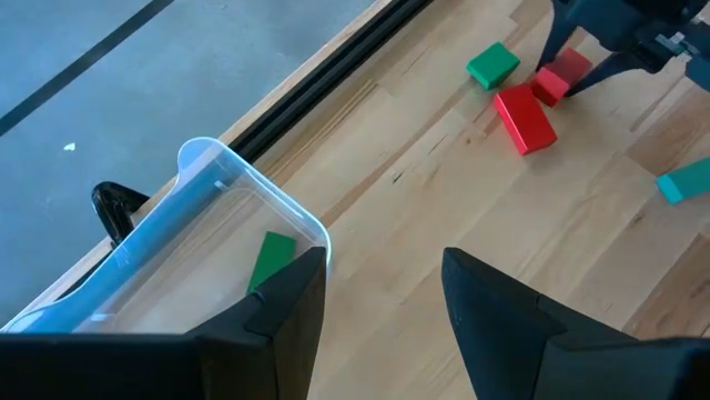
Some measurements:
Looking at this frame, should the TCP go left to align with the green bar block seen at (683,183)? (yes/no)
Answer:
No
Would the green bar block seen at (683,183) remain out ahead of the end effector after it moves 0.1 m forward? (yes/no)
Answer:
Yes
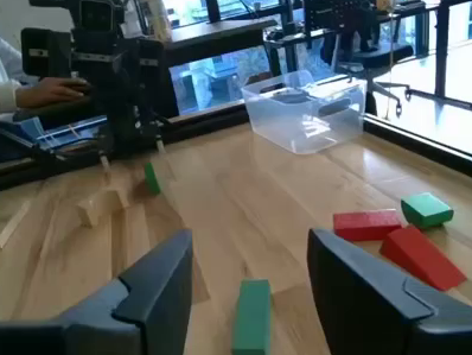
Looking at this frame, should the TCP go left to align with the red block seen at (407,248)? (yes/no)
Answer:
No
Would the red block seen at (407,248) remain out ahead of the end effector after it moves 0.1 m forward? (yes/no)
Answer:
Yes
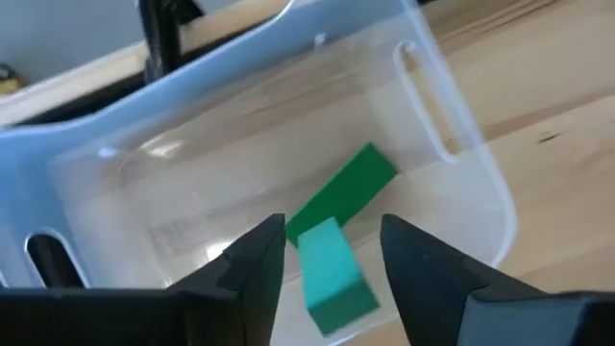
Looking at this frame, should the TCP go left to align with the green block seen at (366,174)? (yes/no)
Answer:
No
Would the green block seen at (366,174) remain out ahead of the end effector after it moves 0.05 m forward? (yes/no)
Answer:
Yes
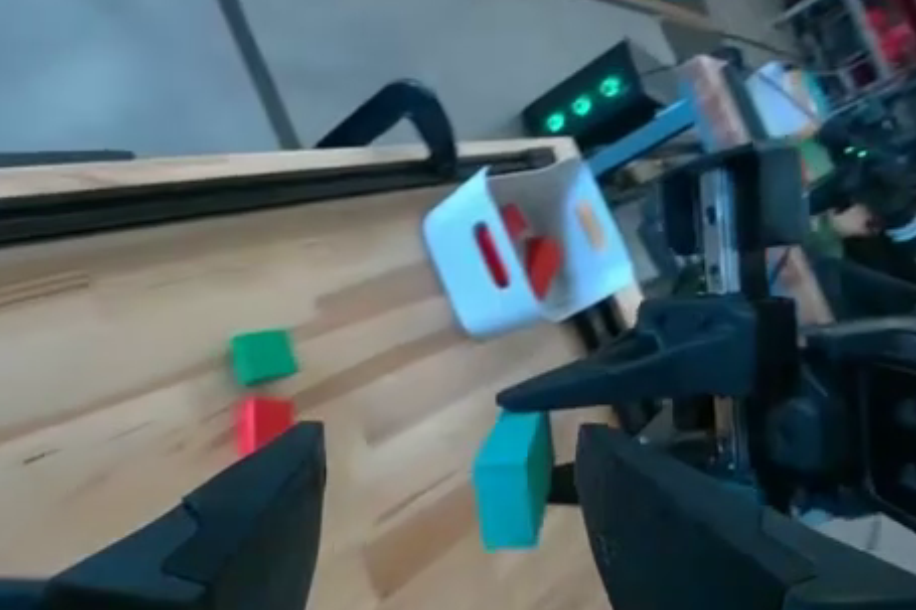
Looking at this frame, should the TCP go left to align with the green block seen at (262,347)? (yes/no)
Answer:
Yes
Would the green block seen at (262,347) remain out ahead of the end effector after it moves 0.1 m forward? (yes/no)
Answer:
Yes
